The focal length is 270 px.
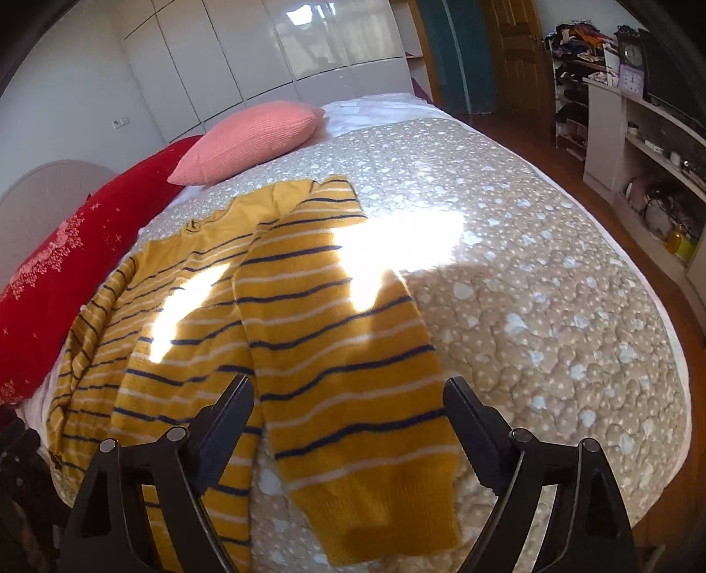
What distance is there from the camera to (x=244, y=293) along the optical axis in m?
0.230

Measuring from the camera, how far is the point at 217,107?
5.176ft

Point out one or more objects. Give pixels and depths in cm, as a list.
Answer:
- bed [530, 265]: 18.0 cm
- cuff [384, 498]: 10.9 cm

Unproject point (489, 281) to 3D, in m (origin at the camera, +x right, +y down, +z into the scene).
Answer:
(0.103, -0.013, 0.182)

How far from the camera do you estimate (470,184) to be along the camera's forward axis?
278mm

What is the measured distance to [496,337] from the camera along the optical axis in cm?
15.3

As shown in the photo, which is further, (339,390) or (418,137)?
(418,137)

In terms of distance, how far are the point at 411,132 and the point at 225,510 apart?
1.998 ft

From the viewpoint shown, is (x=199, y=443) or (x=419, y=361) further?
(x=419, y=361)

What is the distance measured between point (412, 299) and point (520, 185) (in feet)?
0.730

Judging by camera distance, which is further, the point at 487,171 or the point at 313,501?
the point at 487,171

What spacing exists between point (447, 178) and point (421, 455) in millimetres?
305

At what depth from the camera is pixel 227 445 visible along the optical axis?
7.5cm

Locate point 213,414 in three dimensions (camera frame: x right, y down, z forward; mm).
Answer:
(-46, 38, 77)

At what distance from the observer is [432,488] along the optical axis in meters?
0.107

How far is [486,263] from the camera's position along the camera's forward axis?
194 mm

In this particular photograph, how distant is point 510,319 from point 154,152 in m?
2.740

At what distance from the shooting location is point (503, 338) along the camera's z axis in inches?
5.94
